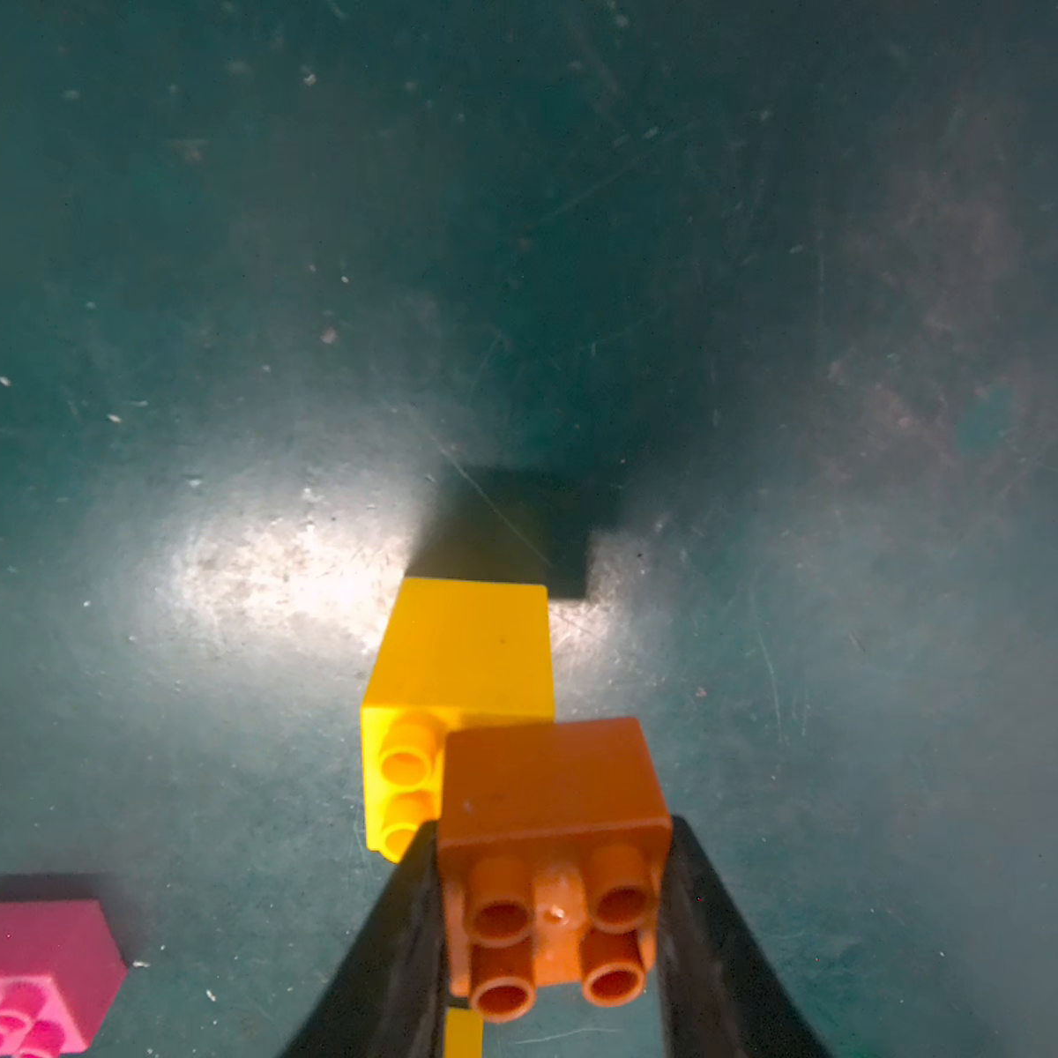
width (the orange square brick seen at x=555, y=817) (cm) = 3
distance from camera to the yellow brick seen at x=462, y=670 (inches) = 4
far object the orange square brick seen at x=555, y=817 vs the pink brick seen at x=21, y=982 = pink brick
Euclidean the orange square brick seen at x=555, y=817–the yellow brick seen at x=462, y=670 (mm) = 35
